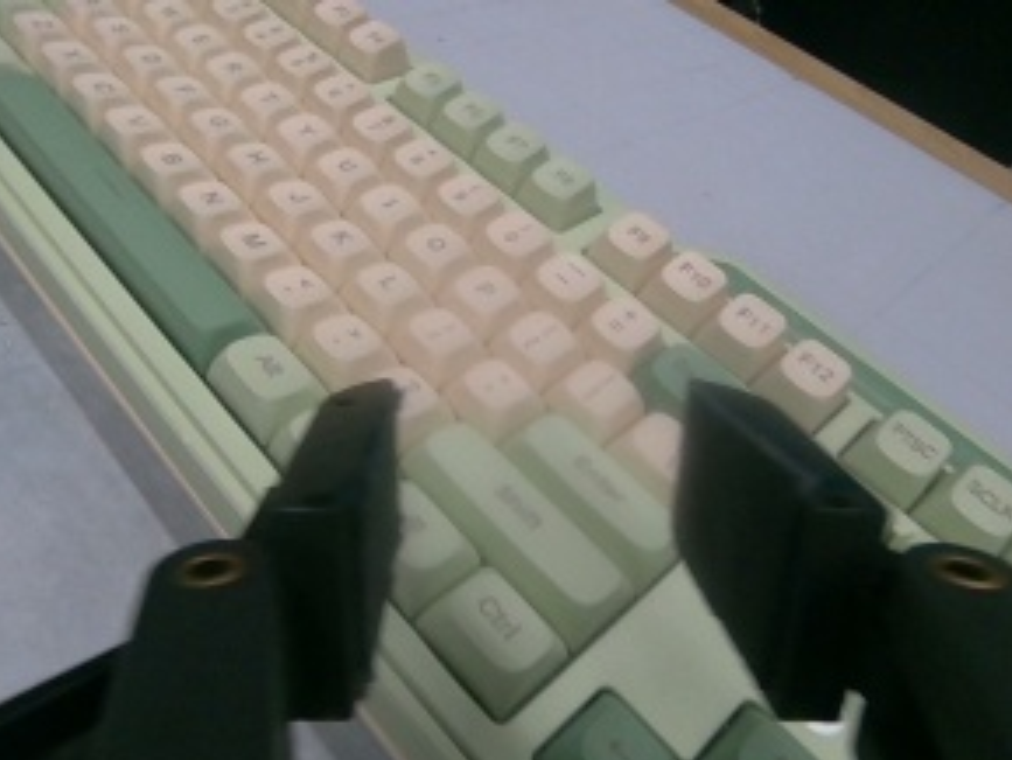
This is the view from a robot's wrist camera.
### After flipping this image so top swaps with bottom, is the keyboard at (x=292, y=225) on the left or right?
A. right
B. left
B

### Suppose a robot labels objects in order along a horizontal pass, and the green space bar gets an earlier label than the Ctrl key at (x=491, y=639). Did it start at the left or right?
A. left
B. right
A

### After a 90-degree clockwise rotation of the image, is the Ctrl key at (x=491, y=639) positioned below or above the green space bar?
A. above
B. below
B

### If this image were displayed normally, would the part of the keyboard at (x=292, y=225) show up on the right or left half?
A. right
B. left
B

### Sweeping your gaze down the frame from its upper edge, which would you notice first, the green space bar or the Ctrl key at (x=491, y=639)?
A. the Ctrl key
B. the green space bar
B

